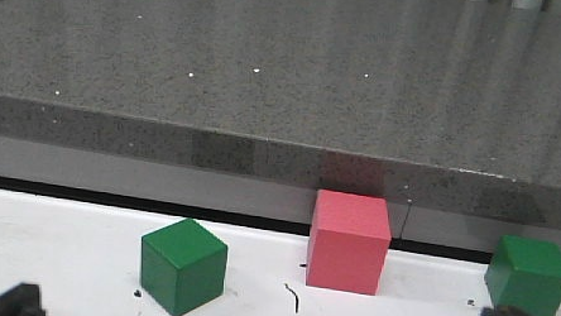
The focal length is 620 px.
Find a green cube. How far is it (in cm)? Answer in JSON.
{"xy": [183, 266], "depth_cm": 44.5}
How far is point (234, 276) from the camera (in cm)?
51.5
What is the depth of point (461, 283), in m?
0.549
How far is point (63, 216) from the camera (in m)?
0.552
